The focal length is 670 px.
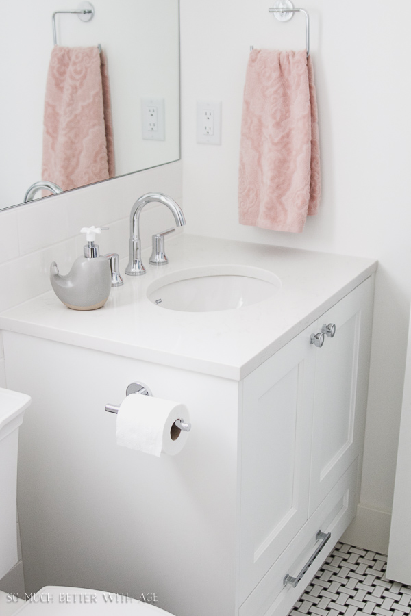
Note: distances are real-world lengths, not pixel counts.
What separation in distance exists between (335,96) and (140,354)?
3.04 feet

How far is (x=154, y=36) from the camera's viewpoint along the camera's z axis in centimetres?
181

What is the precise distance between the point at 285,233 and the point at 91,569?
1030mm

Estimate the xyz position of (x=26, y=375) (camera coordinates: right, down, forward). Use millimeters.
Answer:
(-384, 145, 1429)

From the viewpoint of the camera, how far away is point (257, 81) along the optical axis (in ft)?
5.75

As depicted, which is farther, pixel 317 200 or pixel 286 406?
pixel 317 200

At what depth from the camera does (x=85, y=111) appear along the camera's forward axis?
161cm

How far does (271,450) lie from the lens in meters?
1.39

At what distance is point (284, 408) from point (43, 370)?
516 millimetres

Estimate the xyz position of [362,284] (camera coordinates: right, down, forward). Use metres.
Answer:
(0.41, -0.06, 1.74)

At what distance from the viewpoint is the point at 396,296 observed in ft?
5.96

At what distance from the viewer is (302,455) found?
1537 mm

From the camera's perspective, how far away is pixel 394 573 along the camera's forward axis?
6.08 feet

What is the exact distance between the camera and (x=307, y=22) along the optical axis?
1691 millimetres

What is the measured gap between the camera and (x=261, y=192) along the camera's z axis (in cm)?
182

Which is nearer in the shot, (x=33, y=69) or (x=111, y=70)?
(x=33, y=69)

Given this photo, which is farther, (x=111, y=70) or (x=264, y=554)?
(x=111, y=70)

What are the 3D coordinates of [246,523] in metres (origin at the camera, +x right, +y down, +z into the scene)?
(0.08, 0.43, 1.32)

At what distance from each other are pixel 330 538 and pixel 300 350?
72 centimetres

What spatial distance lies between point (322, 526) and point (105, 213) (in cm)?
101

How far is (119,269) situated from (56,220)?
0.20 meters
